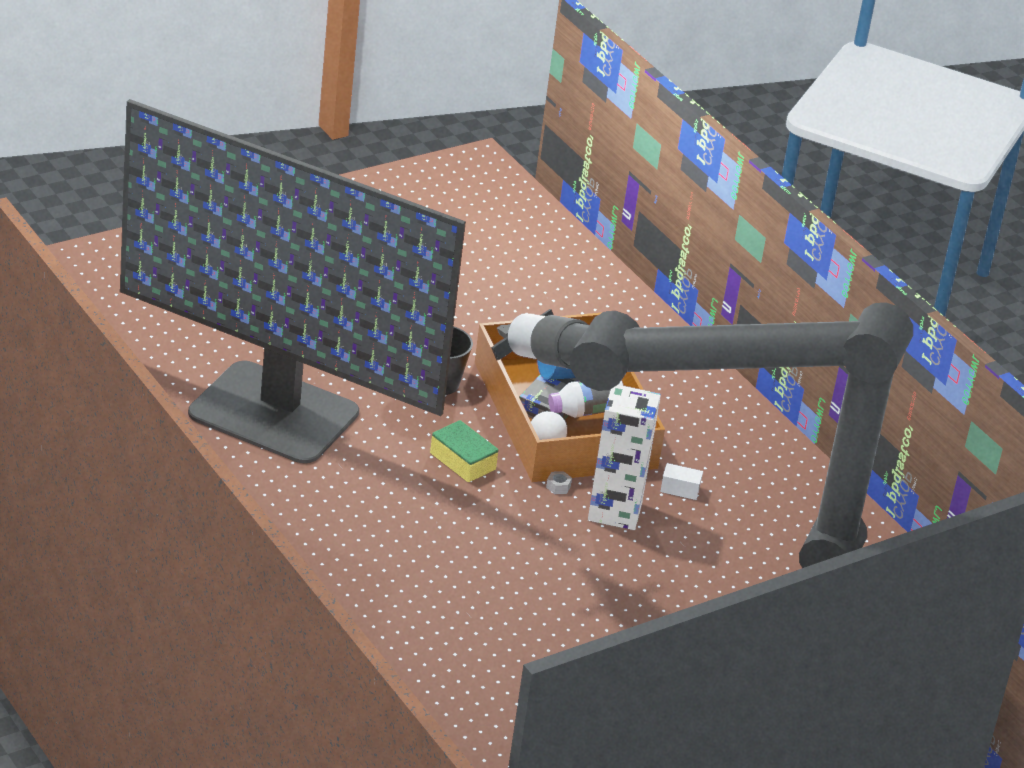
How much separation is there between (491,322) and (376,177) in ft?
1.77

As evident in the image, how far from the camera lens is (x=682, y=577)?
168.02 inches

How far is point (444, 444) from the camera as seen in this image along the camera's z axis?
173.17 inches

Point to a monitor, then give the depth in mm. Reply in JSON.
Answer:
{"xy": [287, 278], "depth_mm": 4316}

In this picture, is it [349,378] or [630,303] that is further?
[630,303]

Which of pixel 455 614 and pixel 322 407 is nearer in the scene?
pixel 455 614

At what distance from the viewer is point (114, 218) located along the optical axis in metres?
6.45

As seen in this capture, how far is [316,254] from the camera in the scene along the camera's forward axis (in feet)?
14.00

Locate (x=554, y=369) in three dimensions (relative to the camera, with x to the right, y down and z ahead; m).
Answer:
(0.064, -0.022, 4.518)

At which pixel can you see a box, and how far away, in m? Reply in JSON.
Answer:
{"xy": [623, 457], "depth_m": 4.269}

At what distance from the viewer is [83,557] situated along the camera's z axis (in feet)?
15.49

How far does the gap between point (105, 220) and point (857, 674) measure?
2.82 meters

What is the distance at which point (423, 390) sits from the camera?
4309 mm

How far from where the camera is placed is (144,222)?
4.39m

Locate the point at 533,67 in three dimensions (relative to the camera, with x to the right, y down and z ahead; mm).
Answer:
(50, -738, 6947)

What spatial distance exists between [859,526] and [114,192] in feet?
9.26

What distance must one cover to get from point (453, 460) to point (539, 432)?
13.9 cm

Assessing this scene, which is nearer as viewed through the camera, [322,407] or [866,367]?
[866,367]

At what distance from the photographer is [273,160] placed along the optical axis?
4215 millimetres
